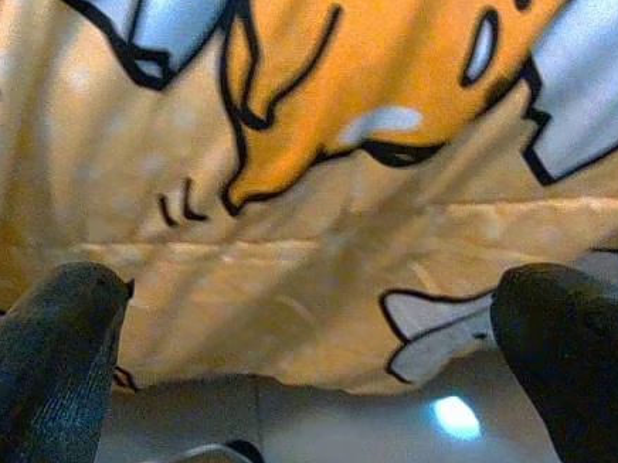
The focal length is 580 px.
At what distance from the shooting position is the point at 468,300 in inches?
13.25

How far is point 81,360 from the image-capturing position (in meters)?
0.074

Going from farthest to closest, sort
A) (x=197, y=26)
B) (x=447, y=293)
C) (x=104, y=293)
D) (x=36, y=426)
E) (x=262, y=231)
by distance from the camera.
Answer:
1. (x=447, y=293)
2. (x=262, y=231)
3. (x=197, y=26)
4. (x=104, y=293)
5. (x=36, y=426)

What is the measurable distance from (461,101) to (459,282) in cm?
11.8

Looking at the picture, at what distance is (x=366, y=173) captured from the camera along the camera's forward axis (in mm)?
263

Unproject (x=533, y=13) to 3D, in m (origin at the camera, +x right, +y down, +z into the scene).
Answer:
(0.091, -0.089, 0.239)

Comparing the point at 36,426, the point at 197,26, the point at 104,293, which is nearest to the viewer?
the point at 36,426

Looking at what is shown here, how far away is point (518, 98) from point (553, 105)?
0.058 ft

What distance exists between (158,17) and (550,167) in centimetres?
18.9

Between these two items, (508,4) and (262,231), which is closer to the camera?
(508,4)

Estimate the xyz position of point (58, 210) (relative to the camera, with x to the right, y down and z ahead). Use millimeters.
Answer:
(-115, -10, 257)

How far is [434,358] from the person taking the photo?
37.4 centimetres

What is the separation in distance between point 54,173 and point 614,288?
22.4 cm

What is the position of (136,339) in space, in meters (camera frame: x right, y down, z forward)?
(-0.102, 0.064, 0.333)

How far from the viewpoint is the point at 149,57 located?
0.750ft

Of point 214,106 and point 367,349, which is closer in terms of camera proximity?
point 214,106

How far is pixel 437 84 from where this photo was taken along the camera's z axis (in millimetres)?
245

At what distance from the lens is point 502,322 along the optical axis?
10.6 cm

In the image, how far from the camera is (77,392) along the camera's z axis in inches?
2.87

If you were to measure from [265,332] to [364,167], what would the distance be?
0.129 meters

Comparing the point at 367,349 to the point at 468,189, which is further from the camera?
the point at 367,349

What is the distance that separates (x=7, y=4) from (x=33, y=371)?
20.1 cm

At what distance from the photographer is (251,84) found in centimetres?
23.8
